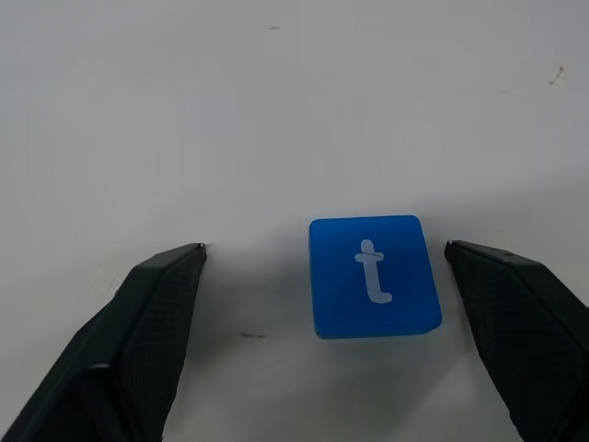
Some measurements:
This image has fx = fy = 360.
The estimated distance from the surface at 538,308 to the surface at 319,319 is 4.4 cm.
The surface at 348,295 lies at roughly 9.0 cm from the camera.
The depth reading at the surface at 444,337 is 9.4 cm.
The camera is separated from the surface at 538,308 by 6.6 cm.
